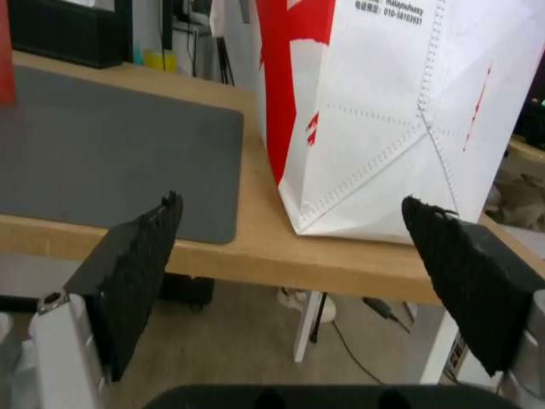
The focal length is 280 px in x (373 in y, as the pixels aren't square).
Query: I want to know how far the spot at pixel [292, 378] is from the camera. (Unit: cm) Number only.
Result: 101
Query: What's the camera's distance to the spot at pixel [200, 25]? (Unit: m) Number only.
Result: 1.97
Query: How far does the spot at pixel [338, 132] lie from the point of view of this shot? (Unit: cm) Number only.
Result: 24
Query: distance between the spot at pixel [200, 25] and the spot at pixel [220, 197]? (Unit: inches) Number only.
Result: 78
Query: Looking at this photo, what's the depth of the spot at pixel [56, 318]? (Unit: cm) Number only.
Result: 6
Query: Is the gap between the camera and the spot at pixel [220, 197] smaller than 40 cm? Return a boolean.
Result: True
